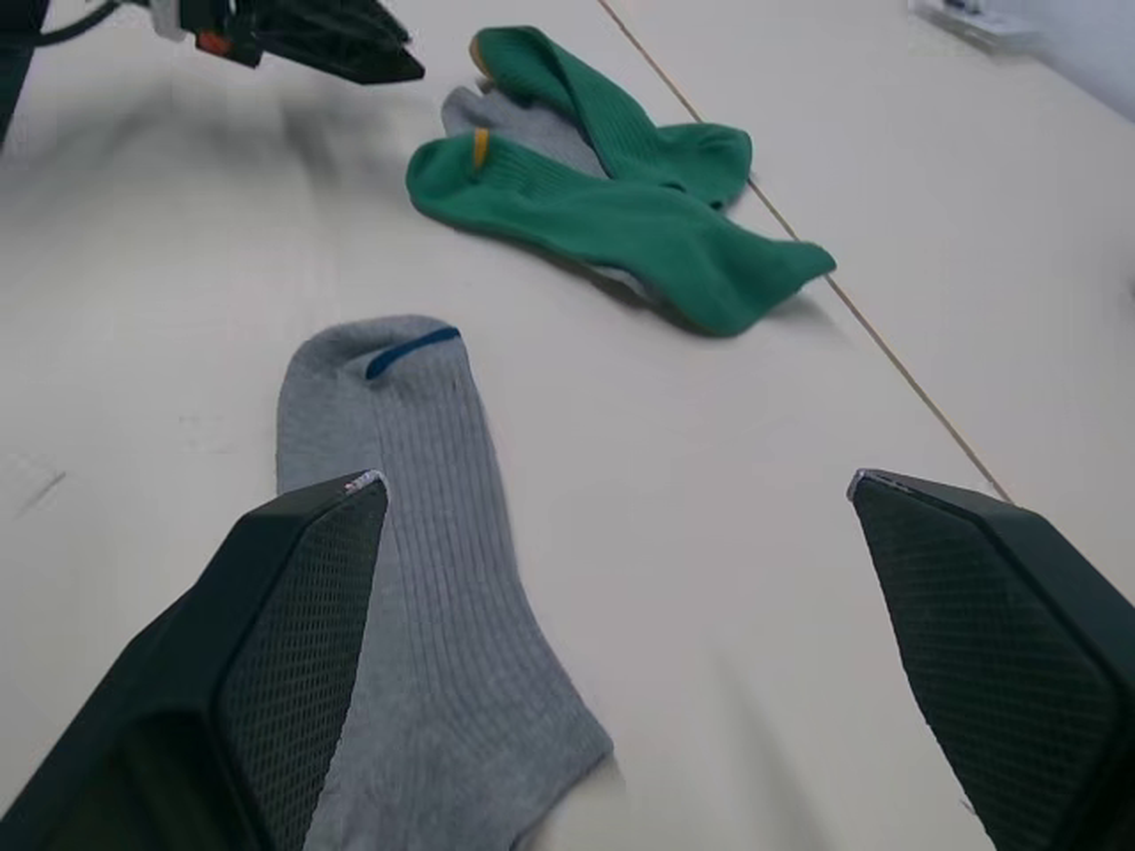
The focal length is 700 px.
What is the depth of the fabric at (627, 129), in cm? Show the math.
Real size ≈ 17.9 cm
Edges: (471, 52), (744, 187)
Size in pixels = sqrt((744 - 471)^2 + (187 - 52)^2) = 305 px
Distance = focal length * real size / size in pixels = 700 * 17.9 / 305 = 41.1 cm
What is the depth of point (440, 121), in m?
0.400
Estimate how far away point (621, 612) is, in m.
0.223
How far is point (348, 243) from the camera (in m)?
0.321
